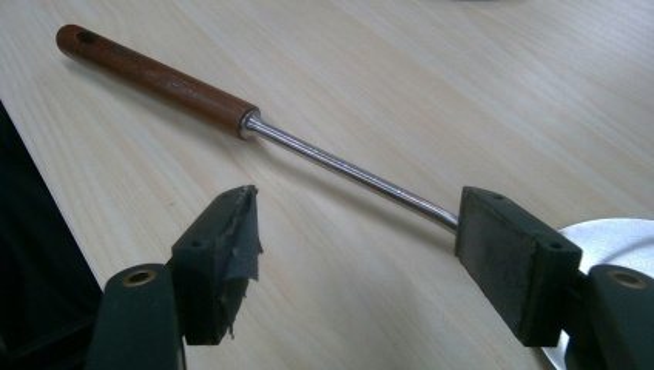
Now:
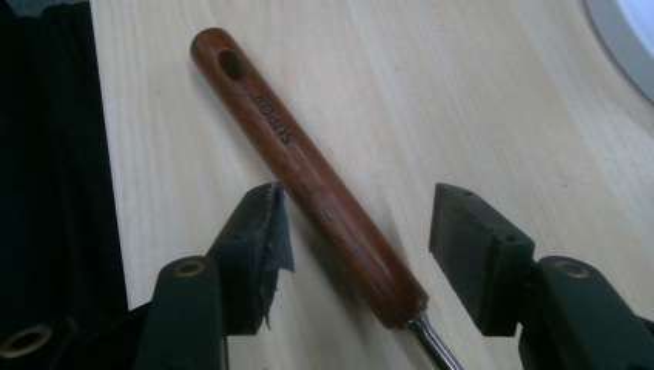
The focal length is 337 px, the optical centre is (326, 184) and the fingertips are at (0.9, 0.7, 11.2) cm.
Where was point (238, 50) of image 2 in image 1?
[90, 31]
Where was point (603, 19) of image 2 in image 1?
out of view
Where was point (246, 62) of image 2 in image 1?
[97, 36]
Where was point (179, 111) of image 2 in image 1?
[64, 87]
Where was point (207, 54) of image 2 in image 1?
[67, 37]
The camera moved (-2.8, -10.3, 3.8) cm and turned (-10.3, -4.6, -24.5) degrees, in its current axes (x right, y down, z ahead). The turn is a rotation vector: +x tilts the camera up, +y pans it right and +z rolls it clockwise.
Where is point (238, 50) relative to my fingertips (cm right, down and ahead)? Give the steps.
Same point in image 1: (90, 31)
Lens distortion: small
Without the rotation = (90, 31) rotated by (10.3, 4.6, 24.5) degrees = (203, -129)
Disparity in y = -129 − 50 = -179 px
Pixels from centre = -129 − 184 = -313 px
Depth = (focal length × move down − pixels from centre × move ahead) ÷ disparity = (337 × (-10.3) − (-313) × 3.8) ÷ (-179) = (-3471.1 − (-1189.4)) ÷ (-179) = -2281.7 ÷ (-179) = 12.7 cm
Right of the camera = (x − centre x) × depth ÷ focal length = (238 − 326) × 12.7 ÷ 337 = -3.3 cm
Down from the camera = (y − centre y) × depth ÷ focal length = (50 − 184) × 12.7 ÷ 337 = -5.0 cm
Offset = (right, down, depth) − fingertips = (-3.3, -5.0, 12.7) − (0.9, 0.7, 11.2) = (-4.2, -5.7, 1.5) cm
Would the fingertips close on that exact spot? no
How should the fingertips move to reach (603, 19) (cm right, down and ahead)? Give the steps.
Same point in image 1: out of view, so can't triangulate
Depth by eye ≈ 16.0 cm
Right of the camera ≈ 13.3 cm
Down from the camera ≈ -7.9 cm
Offset = (right, down, depth) − fingertips = (13.3, -7.9, 16.0) − (0.9, 0.7, 11.2) = (12.4, -8.6, 4.8) cm
Would the fingertips close on that exact spot? no
